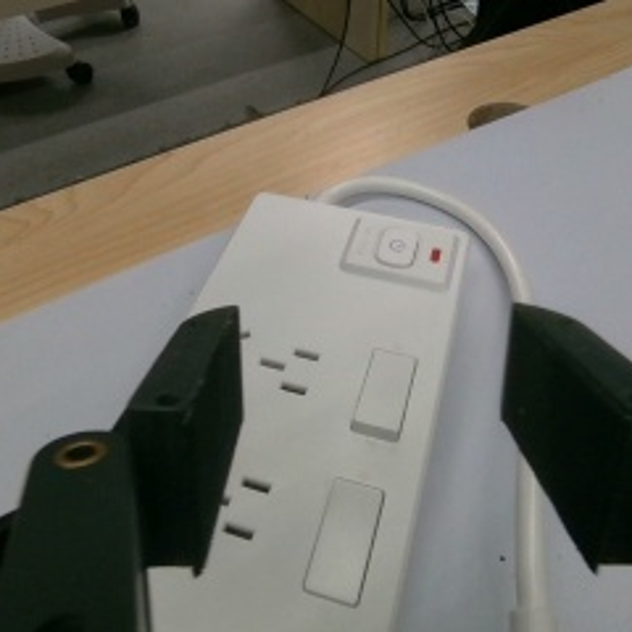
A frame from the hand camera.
**Question:** Distance of the switch at (x=335, y=572) relative to the white power strip at (x=338, y=277)?
[a] 9.7 cm [b] 14.6 cm
**Answer:** [a]

**Question:** How long is the switch at (x=335, y=572) from one end to the other?
[a] 1.6 cm [b] 2.8 cm [c] 4.8 cm
**Answer:** [b]

**Question:** How wide should I open the fingers to get around the switch at (x=335, y=572)?
**Answer:** 1.3 cm

